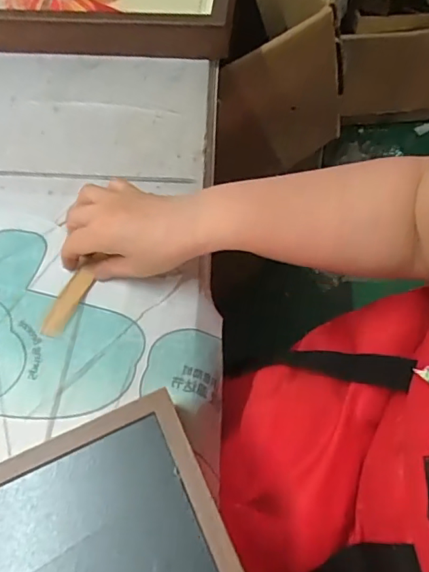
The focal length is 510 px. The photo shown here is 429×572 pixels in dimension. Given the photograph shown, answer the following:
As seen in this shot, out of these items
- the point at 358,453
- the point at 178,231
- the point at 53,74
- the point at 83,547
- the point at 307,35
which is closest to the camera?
the point at 83,547

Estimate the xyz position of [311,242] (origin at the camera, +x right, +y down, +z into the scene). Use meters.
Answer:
(0.077, -0.034, 0.403)

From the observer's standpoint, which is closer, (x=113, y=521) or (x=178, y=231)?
(x=113, y=521)

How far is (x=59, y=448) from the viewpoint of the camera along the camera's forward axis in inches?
13.70

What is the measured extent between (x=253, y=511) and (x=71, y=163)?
0.374 meters

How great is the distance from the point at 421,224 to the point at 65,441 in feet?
0.983

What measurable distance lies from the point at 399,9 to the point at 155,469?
4.646 ft

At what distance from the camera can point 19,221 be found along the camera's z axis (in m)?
0.494

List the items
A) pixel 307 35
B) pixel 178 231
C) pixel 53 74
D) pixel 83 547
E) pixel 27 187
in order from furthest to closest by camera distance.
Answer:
pixel 307 35 > pixel 53 74 > pixel 27 187 > pixel 178 231 > pixel 83 547

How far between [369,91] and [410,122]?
0.628 ft

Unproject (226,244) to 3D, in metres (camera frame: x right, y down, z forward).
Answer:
(0.010, -0.032, 0.400)

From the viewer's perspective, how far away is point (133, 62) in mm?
601

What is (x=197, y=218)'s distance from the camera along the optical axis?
38.8 centimetres

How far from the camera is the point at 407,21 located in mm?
1360

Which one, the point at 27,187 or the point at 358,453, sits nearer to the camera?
the point at 358,453

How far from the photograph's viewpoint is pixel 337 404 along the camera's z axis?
460 millimetres

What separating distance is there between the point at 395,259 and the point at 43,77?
0.457m

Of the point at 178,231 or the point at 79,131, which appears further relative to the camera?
the point at 79,131

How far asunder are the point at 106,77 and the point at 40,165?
14.4 cm

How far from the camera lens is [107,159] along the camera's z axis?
53.2 centimetres

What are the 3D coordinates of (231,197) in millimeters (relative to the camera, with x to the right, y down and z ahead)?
(13, -67, 390)

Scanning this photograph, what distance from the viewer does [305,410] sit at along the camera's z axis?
464 millimetres

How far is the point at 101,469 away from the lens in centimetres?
33.9
